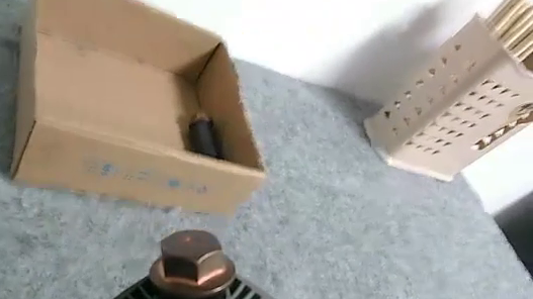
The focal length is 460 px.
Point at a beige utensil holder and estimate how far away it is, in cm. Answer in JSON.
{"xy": [468, 100], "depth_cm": 46.4}
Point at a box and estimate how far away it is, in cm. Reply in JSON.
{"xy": [115, 75], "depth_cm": 36.5}
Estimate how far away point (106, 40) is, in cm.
36.4
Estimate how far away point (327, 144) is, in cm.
48.3
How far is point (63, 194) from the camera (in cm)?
27.8
